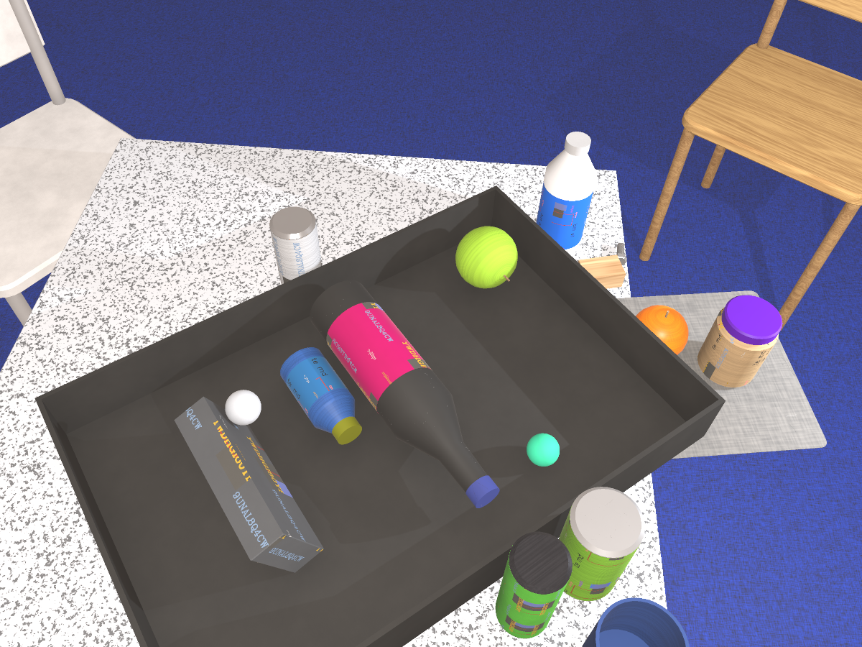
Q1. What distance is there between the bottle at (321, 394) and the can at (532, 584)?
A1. Around 12.4 in

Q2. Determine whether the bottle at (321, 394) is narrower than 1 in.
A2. Nope

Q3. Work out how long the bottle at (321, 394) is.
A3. Around 4.7 in

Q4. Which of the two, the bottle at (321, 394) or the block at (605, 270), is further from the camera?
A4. The block

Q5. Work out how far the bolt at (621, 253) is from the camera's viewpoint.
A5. Around 39.9 in

